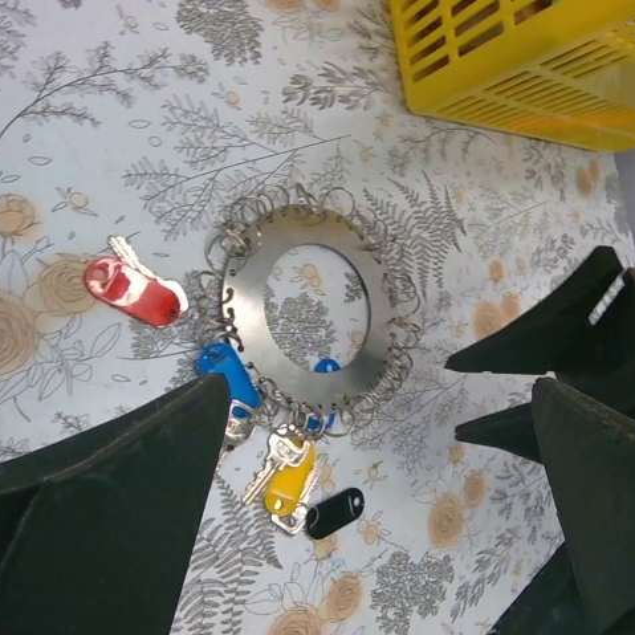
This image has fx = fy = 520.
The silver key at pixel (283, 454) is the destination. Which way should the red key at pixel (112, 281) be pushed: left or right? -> Right
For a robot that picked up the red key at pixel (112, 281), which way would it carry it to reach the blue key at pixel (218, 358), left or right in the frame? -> Right
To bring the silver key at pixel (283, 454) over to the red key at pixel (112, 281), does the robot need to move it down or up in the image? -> Up
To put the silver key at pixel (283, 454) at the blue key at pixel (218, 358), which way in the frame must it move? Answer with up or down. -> Up
